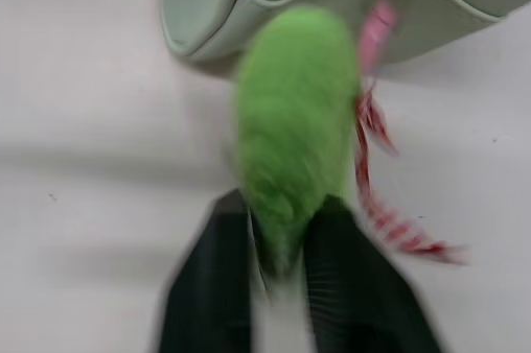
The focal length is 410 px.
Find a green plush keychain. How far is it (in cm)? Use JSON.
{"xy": [293, 130], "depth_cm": 7.8}
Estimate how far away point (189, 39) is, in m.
0.155
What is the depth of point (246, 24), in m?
0.128
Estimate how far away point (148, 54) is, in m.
0.169
